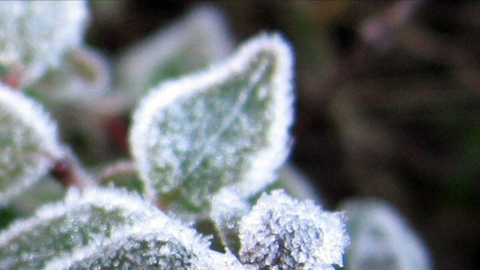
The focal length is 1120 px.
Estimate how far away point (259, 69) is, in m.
0.14
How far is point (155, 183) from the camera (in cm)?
13.6
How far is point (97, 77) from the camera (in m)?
0.18
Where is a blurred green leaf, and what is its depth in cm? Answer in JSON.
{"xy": [217, 127], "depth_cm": 13.8}
